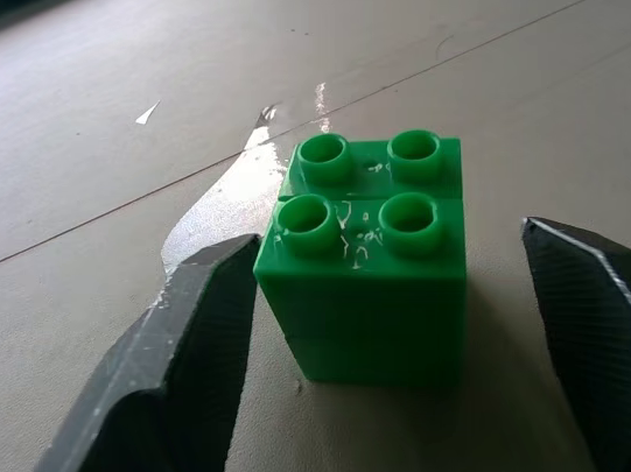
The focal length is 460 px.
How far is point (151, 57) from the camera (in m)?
0.219
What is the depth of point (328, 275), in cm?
7.5
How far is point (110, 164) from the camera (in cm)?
16.9
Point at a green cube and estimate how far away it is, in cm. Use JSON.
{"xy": [367, 270], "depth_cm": 7.4}
